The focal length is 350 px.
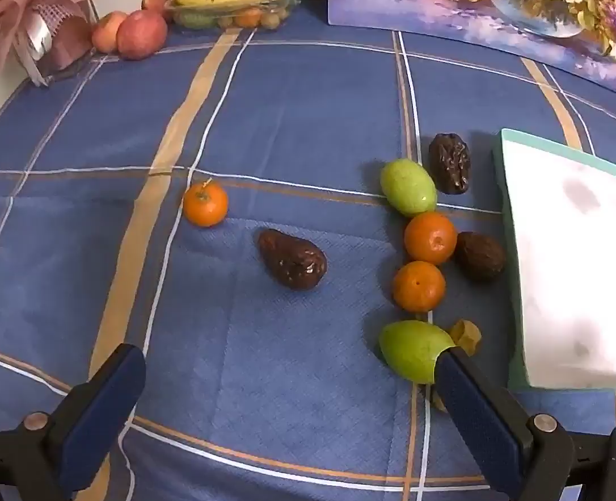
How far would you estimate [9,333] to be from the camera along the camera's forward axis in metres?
0.22

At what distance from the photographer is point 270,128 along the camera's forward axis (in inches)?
12.16

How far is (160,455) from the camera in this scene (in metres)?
0.19

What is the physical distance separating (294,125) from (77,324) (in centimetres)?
25.7

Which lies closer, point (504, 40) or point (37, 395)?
point (37, 395)

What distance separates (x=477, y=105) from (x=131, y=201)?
1.180ft

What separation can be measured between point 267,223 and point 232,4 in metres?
0.32

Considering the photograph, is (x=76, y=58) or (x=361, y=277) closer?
(x=361, y=277)

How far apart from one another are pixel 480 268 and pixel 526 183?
12.6cm

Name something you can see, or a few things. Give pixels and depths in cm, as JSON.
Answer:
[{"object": "small yellow-brown fruit", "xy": [466, 336], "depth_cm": 20.4}]

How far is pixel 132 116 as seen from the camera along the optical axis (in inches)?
12.94

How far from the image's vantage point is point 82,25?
355 mm

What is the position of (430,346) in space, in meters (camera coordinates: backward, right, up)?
(-0.189, 0.072, -0.056)

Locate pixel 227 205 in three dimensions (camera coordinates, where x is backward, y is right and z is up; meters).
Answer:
(-0.258, -0.061, 0.034)

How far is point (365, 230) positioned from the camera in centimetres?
26.0

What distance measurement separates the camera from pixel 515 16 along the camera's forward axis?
0.34 m

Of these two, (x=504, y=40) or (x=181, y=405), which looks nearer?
(x=181, y=405)

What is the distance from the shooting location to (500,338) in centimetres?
21.9
